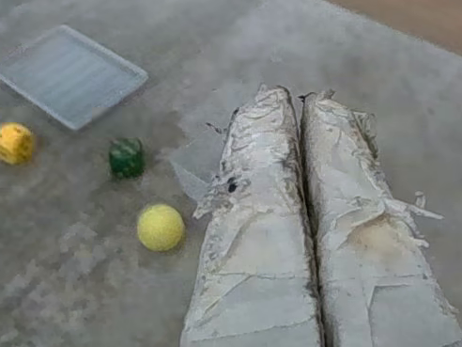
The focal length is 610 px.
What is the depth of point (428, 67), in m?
1.13
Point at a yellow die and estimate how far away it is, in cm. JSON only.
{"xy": [10, 134], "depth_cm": 97.4}
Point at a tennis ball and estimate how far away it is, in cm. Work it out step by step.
Pixel: (161, 223)
Endpoints: (137, 228), (184, 228)
Span in the image = 184 − 137 = 47 px
Physical span ≈ 6.5 cm
Depth = focal length × physical span / span in the image = 610 × 6.5 / 47 = 84.4 cm
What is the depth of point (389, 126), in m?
1.03
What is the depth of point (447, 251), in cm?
85.3
